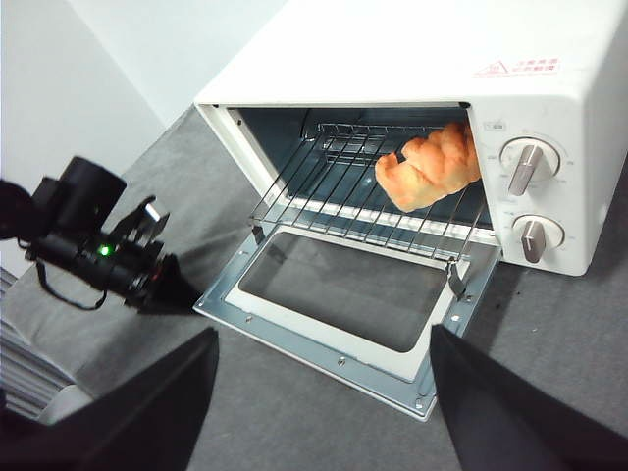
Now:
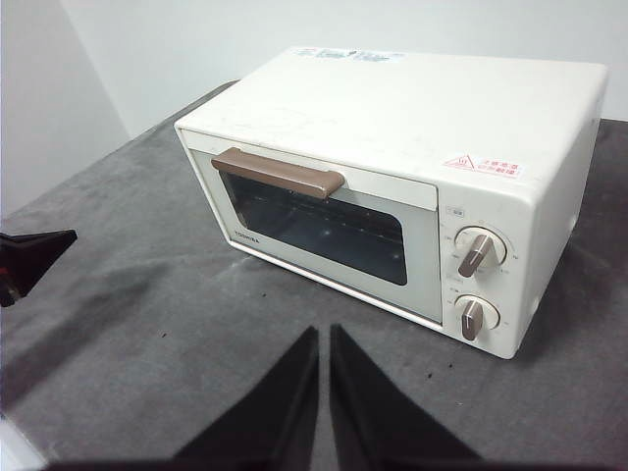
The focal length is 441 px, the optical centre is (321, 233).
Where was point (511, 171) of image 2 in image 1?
[550, 66]
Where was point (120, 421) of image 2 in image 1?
hidden
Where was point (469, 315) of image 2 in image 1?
[529, 236]
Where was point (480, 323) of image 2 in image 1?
[543, 243]
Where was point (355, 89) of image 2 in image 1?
[368, 21]
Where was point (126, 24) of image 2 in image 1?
[138, 16]
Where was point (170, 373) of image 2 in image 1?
[241, 342]
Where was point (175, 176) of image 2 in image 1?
[212, 156]
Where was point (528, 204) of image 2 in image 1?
[575, 99]
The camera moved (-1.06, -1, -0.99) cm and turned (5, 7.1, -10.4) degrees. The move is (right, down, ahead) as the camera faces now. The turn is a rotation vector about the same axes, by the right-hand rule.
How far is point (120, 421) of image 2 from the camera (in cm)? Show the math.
In image 1: hidden, so can't triangulate
Estimated depth ≈ 44.0 cm
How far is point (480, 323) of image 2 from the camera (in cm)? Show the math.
In image 1: (543, 243)
Lens distortion: small
Corrected for the turn = (543, 243) rotated by (-5, -7.1, 10.4) degrees = (472, 314)
Parallax in y = 314 - 323 = -9 px, too small to triangulate
Estimated depth ≈ 36.0 cm
